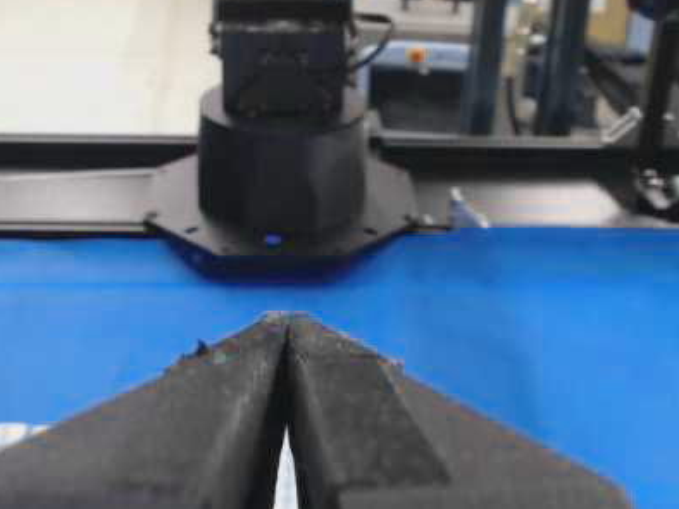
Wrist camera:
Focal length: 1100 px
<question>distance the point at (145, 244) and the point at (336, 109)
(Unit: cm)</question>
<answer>roughly 16.8 centimeters</answer>
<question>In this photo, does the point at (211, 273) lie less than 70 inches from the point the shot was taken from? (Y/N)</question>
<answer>Y</answer>
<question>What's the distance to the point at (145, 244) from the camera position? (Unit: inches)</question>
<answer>Close to 30.4 inches.</answer>
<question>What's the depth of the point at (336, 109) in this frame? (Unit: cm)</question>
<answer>Approximately 72.5 centimeters.</answer>
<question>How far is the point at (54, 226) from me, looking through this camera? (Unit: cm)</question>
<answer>Somewhere near 77.7 centimeters.</answer>
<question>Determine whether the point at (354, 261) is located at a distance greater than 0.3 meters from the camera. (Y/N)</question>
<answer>Y</answer>
